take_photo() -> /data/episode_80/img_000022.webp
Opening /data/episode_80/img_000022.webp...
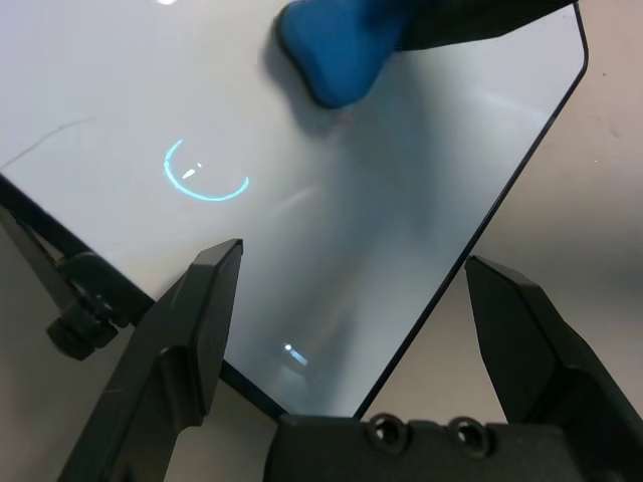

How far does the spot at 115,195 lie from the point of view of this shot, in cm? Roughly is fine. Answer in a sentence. The camera sees the spot at 115,195 at a depth of 11 centimeters.
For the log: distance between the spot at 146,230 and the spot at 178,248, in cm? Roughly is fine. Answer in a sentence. Measured point to point, the spot at 146,230 and the spot at 178,248 are 1 centimeter apart.
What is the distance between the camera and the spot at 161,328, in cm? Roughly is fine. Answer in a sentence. The spot at 161,328 lies at roughly 8 centimeters from the camera.
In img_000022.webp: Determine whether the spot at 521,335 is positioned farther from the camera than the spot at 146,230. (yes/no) no
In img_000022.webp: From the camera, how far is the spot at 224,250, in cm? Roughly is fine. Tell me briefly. The depth at the spot at 224,250 is 11 centimeters.
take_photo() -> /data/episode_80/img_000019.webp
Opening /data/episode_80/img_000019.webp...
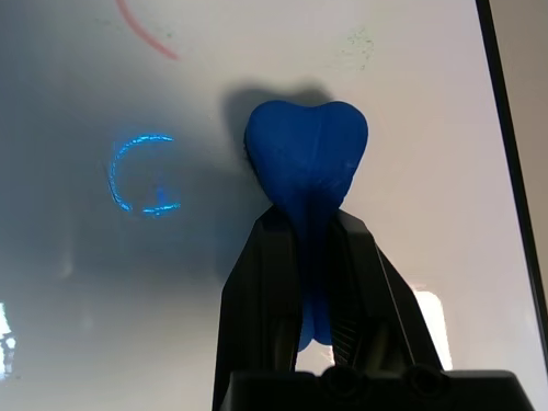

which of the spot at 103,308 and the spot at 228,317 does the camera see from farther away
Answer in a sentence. Of the pair the spot at 103,308 and the spot at 228,317, the one farther out is the spot at 103,308.
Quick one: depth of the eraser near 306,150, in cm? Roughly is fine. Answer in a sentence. Along the camera's viewing axis, the eraser near 306,150 is 13 centimeters out.
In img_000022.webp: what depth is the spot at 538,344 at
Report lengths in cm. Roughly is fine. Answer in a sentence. From where the picture was taken, the spot at 538,344 is about 9 centimeters away.
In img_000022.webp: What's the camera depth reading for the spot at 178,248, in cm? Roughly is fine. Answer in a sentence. The spot at 178,248 lies at roughly 12 centimeters from the camera.
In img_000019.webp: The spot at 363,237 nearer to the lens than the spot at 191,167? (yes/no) yes
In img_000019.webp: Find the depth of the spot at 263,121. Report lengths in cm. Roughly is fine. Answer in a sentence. The range from the camera to the spot at 263,121 is 13 centimeters.
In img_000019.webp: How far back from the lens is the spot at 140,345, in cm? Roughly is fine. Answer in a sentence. The spot at 140,345 has a depth from the camera of 15 centimeters.
